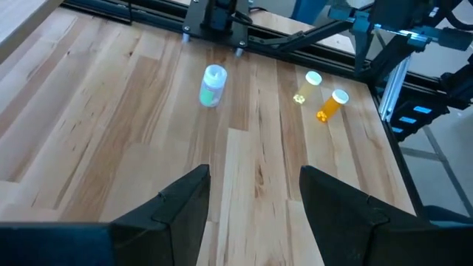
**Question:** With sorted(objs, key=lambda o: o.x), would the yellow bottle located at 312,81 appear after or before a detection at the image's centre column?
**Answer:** after

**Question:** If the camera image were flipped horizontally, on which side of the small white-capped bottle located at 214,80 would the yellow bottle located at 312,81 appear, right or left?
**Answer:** left

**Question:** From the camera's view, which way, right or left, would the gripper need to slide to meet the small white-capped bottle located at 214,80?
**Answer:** left

